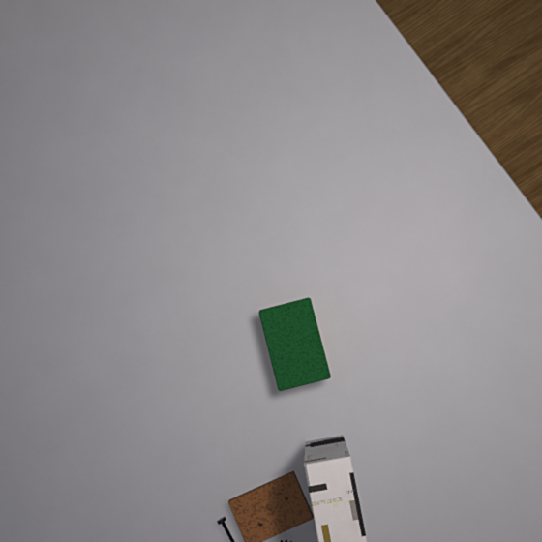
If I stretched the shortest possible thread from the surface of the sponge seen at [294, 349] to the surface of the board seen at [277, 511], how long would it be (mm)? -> Around 86mm.
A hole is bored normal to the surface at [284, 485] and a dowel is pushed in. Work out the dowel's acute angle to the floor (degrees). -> Around 90 deg.
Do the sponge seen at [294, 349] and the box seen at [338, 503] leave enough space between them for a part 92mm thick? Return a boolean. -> False
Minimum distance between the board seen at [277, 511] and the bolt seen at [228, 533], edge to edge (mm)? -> Around 10mm.
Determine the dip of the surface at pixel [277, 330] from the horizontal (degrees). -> Around 0 deg.
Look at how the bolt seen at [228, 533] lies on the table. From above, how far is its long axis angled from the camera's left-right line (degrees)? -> Around 60 deg.
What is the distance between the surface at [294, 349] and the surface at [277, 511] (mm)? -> Around 168mm.
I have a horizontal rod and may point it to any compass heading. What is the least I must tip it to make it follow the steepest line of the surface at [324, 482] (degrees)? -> Around 0 deg.
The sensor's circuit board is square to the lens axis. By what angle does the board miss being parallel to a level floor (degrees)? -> Around 8 deg.
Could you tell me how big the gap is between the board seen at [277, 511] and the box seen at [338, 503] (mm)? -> Around 6mm.
